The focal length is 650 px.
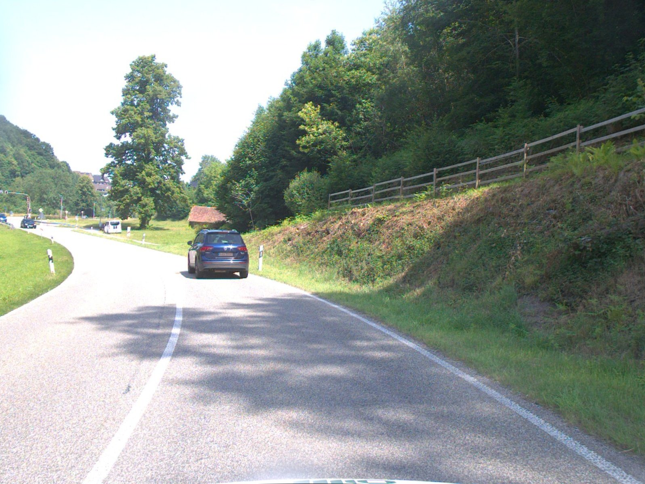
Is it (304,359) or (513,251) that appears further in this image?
(513,251)

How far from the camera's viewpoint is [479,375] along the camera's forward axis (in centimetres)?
722

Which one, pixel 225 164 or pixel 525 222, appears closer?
pixel 525 222

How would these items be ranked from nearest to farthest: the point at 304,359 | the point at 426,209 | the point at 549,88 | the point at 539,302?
the point at 304,359 < the point at 539,302 < the point at 426,209 < the point at 549,88

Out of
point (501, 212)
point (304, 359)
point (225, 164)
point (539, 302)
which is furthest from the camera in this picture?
point (225, 164)

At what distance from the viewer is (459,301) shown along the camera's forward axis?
45.7ft

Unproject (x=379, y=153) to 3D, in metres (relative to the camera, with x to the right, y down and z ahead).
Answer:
(3.89, -5.83, 44.89)

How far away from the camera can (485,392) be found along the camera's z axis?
21.2 feet

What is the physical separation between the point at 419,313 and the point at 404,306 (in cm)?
114

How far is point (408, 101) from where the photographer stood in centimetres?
3903

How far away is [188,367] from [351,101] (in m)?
40.9

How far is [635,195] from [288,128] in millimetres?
44510

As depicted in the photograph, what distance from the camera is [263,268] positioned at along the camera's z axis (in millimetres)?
26475

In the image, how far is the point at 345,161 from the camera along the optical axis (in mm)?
40757

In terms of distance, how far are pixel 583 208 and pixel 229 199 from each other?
44174mm

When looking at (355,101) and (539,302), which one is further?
(355,101)

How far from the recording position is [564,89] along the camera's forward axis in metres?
28.5

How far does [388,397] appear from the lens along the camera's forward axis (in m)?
6.26

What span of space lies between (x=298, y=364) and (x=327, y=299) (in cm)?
777

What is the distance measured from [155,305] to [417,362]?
7.86m

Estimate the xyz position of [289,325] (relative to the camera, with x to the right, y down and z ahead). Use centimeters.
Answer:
(-57, 137, 1120)

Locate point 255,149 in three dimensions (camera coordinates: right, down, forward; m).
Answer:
(-5.54, -7.28, 53.83)

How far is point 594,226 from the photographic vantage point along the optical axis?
35.7ft
